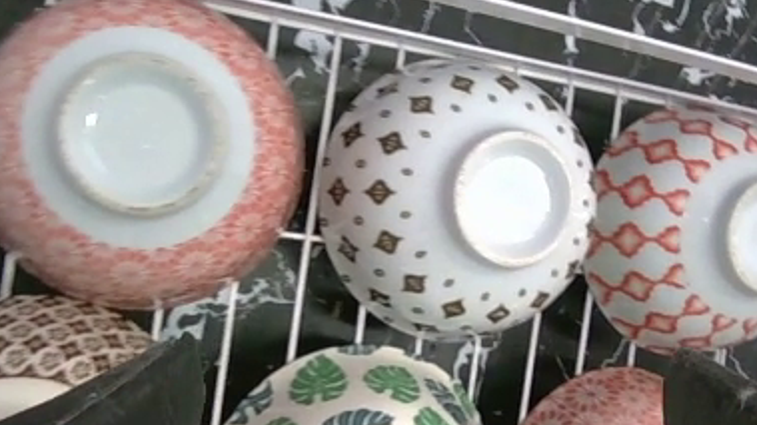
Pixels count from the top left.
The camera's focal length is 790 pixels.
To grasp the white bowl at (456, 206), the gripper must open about 106mm.
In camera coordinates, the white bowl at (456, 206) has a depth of 268mm.
